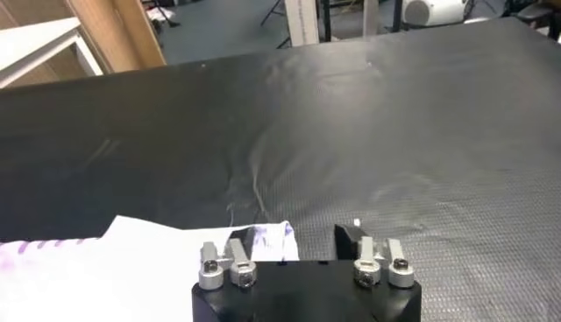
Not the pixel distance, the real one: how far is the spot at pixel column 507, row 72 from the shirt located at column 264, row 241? 35.7 centimeters
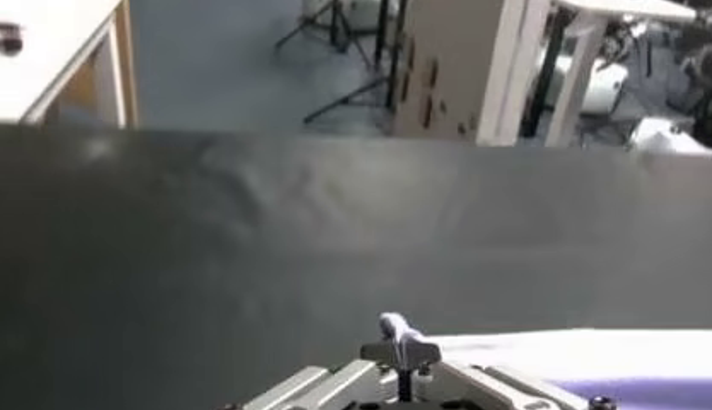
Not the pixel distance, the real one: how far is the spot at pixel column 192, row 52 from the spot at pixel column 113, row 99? 216.2 centimeters
